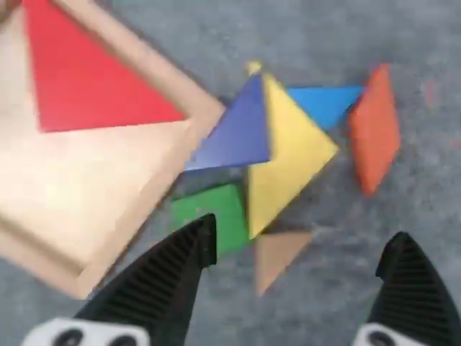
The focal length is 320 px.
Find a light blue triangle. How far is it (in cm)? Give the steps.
Pixel: (325, 104)
Edge pixels: (326, 88), (327, 129)
Span in the image = √((327 − 326)² + (129 − 88)²) = 41 px
True span ≈ 2.3 cm
Depth = focal length × true span ÷ span in the image = 320 × 2.3 ÷ 41 = 18.0 cm
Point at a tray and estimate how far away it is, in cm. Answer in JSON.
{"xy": [79, 190], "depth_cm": 16.8}
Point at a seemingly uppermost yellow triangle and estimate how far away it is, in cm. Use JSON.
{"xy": [301, 148], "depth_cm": 18.1}
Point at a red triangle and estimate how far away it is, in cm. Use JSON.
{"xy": [85, 89], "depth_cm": 15.6}
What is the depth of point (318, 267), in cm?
19.6
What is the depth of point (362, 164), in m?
0.189
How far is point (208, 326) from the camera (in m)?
0.186
